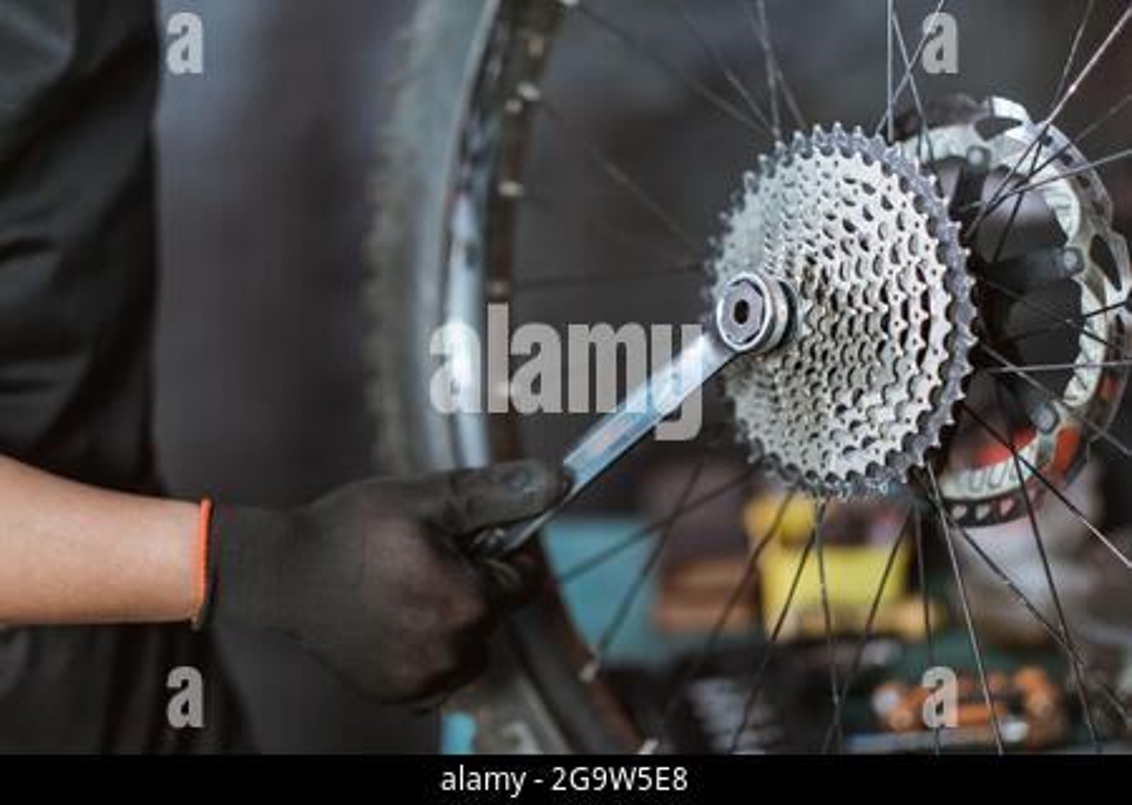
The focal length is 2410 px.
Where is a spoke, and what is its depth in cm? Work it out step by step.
Pixel: (1055, 592)
Edge pixels: (997, 391), (1100, 753)
Size in pixels = sqrt((1100 - 997)**2 + (753 - 391)**2) = 376 px
Physical size ~ 15.8 cm
Depth = focal length * physical size / size in pixels = 2410 * 15.8 / 376 = 101.3 cm
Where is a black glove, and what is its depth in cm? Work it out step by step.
Pixel: (383, 574)
Edge pixels: (207, 597), (529, 559)
Size in pixels = sqrt((529 - 207)**2 + (597 - 559)**2) = 324 px
Physical size ~ 13.8 cm
Depth = focal length * physical size / size in pixels = 2410 * 13.8 / 324 = 102.6 cm
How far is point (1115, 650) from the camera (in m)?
1.437
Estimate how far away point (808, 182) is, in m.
0.978
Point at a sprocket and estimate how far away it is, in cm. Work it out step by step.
Pixel: (849, 313)
Edge pixels: (838, 127), (856, 494)
Size in pixels = sqrt((856 - 838)**2 + (494 - 127)**2) = 367 px
Physical size ~ 14.8 cm
Depth = focal length * physical size / size in pixels = 2410 * 14.8 / 367 = 97.2 cm
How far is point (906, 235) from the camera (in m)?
0.943
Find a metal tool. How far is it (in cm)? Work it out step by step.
Pixel: (667, 391)
Edge pixels: (481, 557), (786, 285)
Size in pixels = sqrt((786 - 481)**2 + (557 - 285)**2) = 409 px
Physical size ~ 16.8 cm
Depth = focal length * physical size / size in pixels = 2410 * 16.8 / 409 = 99.0 cm
